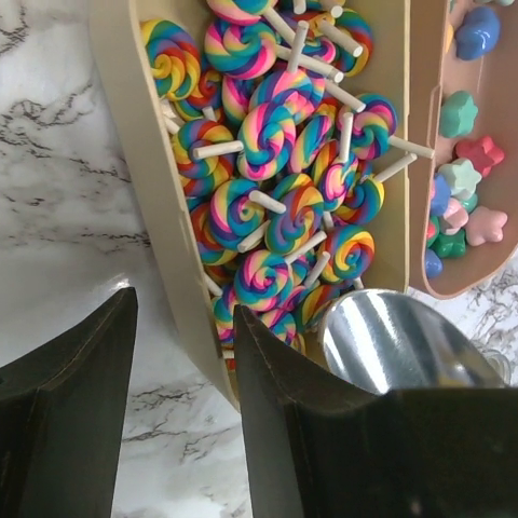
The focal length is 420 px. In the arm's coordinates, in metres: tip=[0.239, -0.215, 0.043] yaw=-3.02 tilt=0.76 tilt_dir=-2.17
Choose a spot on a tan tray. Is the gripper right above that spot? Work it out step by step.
Tan tray: pixel (114, 21)
Spot straight below the gripper: (182, 317)
Offset right in the image: about -0.016 m
Offset up in the image: about 0.093 m
Image right, in the arm's axes = (cos(yaw), sin(yaw)) = (cos(-3.02), sin(-3.02)) = (-0.993, -0.121)
Image up, in the arm's axes = (-sin(yaw), cos(yaw)) = (0.121, -0.993)
Move = offset right * image right + offset up * image up = -0.016 * (-0.993, -0.121) + 0.093 * (0.121, -0.993) = (0.027, -0.090) m
Goal = tip + move = (0.239, -0.215) + (0.027, -0.090) = (0.266, -0.305) m
Length of the move = sqrt(0.027^2 + (-0.090)^2) = 0.094 m
Lined up (within 0.02 m)? 0.094 >= 0.02, so no
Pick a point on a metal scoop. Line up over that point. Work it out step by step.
Metal scoop: pixel (385, 340)
Spot straight below the gripper: (182, 317)
Offset right in the image: about 0.079 m
Offset up in the image: about -0.020 m
Image right, in the arm's axes = (cos(yaw), sin(yaw)) = (cos(-3.02), sin(-3.02)) = (-0.993, -0.121)
Image up, in the arm's axes = (-sin(yaw), cos(yaw)) = (0.121, -0.993)
Move = offset right * image right + offset up * image up = 0.079 * (-0.993, -0.121) + (-0.020) * (0.121, -0.993) = (-0.081, 0.010) m
Goal = tip + move = (0.239, -0.215) + (-0.081, 0.010) = (0.158, -0.205) m
Length of the move = sqrt((-0.081)^2 + 0.010^2) = 0.082 m
Lined up already (within 0.02 m)? 0.082 >= 0.02, so no
